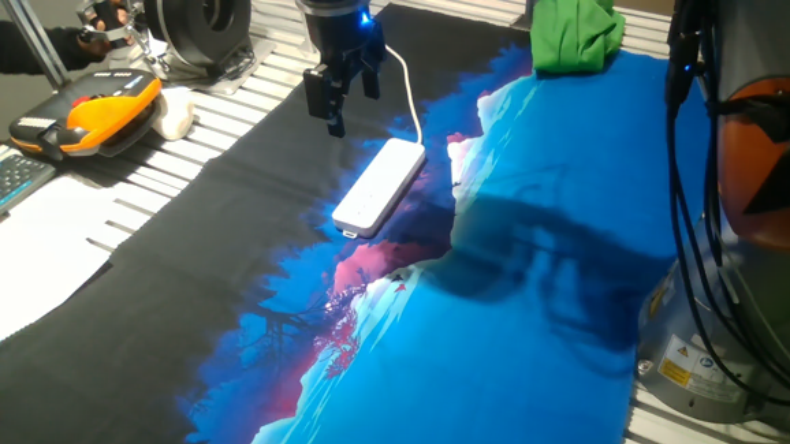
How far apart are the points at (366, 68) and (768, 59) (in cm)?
50.2
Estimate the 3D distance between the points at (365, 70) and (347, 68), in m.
0.08
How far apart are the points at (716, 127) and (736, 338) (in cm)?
25.7
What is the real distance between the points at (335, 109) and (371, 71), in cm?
9.8
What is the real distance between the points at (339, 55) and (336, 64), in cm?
1.1
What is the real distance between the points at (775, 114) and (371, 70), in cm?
50.7
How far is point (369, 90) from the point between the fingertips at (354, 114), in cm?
4.4
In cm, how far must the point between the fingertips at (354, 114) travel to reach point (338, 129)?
5.1
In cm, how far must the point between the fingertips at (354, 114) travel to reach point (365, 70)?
5.9
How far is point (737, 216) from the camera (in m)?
0.52
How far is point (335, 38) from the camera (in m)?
0.70
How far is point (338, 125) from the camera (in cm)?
78.3
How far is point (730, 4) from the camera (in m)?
0.48
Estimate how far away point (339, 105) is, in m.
0.76
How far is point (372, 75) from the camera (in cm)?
82.5
